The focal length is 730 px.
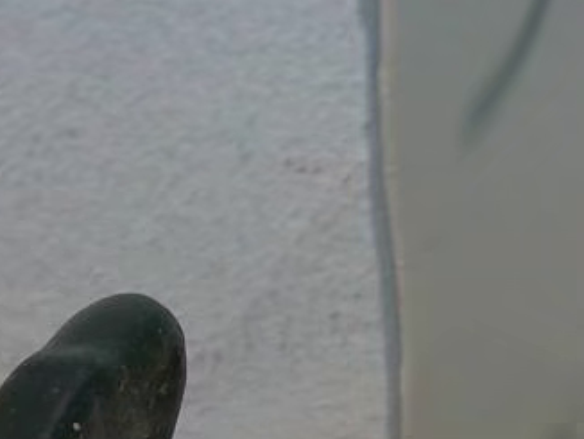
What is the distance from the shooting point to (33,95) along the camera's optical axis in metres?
0.16

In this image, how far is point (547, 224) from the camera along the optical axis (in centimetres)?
18.3

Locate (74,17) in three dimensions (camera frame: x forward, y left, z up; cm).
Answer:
(15.7, 4.4, 4.1)

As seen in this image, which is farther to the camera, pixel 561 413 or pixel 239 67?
pixel 561 413

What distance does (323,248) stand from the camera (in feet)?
0.59

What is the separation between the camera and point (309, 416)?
192 mm

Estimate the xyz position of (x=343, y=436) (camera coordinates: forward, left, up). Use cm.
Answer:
(19.6, -1.4, -6.0)

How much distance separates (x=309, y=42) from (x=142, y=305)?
3.39 inches

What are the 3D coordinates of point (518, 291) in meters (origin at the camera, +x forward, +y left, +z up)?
(0.188, -0.060, -0.019)

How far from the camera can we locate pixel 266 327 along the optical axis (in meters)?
0.18

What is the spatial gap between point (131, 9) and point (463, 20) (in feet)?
0.24

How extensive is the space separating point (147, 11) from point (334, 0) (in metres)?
0.04

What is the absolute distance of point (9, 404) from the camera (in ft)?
0.24

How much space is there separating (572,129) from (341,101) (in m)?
0.06

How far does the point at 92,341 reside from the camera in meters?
0.09

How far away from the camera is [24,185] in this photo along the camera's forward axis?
0.17 metres

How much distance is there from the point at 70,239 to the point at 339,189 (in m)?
0.06

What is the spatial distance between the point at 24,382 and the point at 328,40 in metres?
0.11

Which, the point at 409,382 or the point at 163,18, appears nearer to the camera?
the point at 163,18

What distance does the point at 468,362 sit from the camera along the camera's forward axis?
0.19 metres
